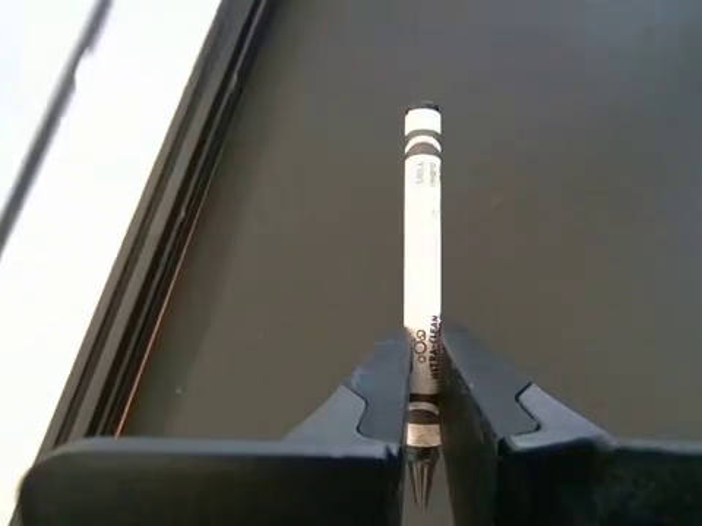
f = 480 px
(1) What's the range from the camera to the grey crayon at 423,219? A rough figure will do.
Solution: 0.10 m.
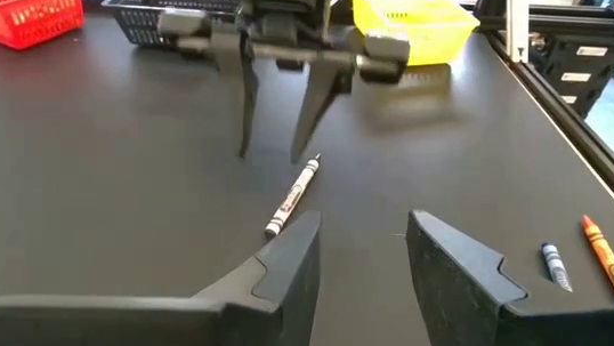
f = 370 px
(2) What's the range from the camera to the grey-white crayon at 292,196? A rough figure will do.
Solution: 0.27 m.
